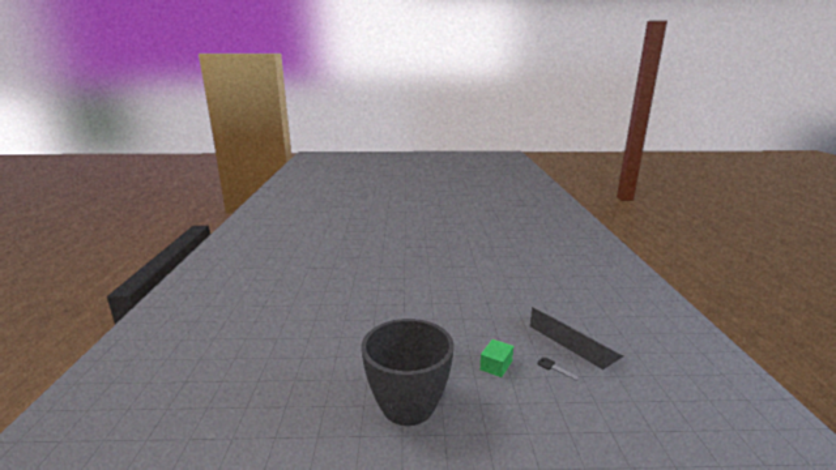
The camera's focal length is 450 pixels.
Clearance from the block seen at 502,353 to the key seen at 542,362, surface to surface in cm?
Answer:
3.1 cm
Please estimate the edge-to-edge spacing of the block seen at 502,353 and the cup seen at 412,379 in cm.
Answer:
6.6 cm
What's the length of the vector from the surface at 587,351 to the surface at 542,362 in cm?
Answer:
5.9 cm
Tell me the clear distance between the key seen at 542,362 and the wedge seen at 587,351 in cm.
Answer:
3.8 cm
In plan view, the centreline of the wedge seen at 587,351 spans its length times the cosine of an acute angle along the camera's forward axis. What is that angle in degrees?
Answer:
36 deg
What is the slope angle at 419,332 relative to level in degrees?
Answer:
85 deg
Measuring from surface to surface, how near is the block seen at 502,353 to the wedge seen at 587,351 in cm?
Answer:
7.8 cm
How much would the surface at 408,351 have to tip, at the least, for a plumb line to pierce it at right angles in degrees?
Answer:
78 deg
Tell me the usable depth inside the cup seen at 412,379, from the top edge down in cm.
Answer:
8.0 cm
